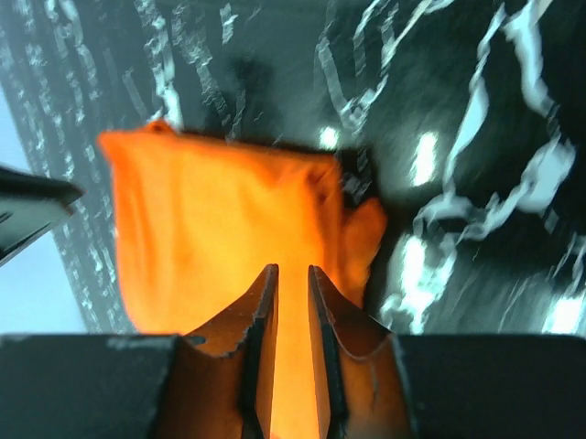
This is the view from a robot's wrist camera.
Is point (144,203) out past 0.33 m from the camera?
no
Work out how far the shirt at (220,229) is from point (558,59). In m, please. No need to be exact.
A string stretched from the shirt at (220,229) to point (558,59) would measure 0.17 m.
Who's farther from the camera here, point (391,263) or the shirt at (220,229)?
Between point (391,263) and the shirt at (220,229), the more distant from the lens is the shirt at (220,229).
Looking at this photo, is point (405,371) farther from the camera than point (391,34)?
no
